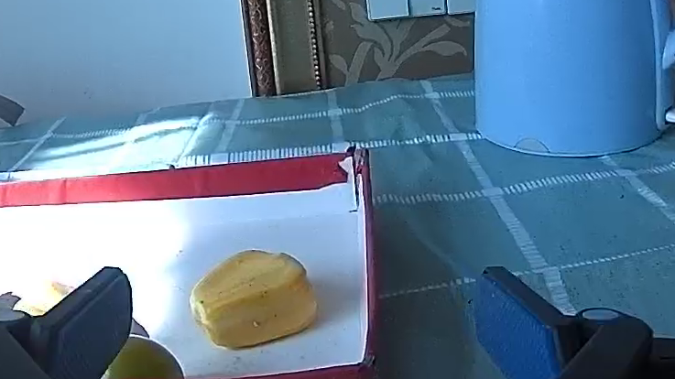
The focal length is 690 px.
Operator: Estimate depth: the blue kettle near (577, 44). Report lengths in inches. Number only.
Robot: 17.2
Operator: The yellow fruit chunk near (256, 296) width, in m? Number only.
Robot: 0.050
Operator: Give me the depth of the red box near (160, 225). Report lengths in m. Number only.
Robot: 0.388
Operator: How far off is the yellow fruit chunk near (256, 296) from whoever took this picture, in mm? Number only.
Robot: 273
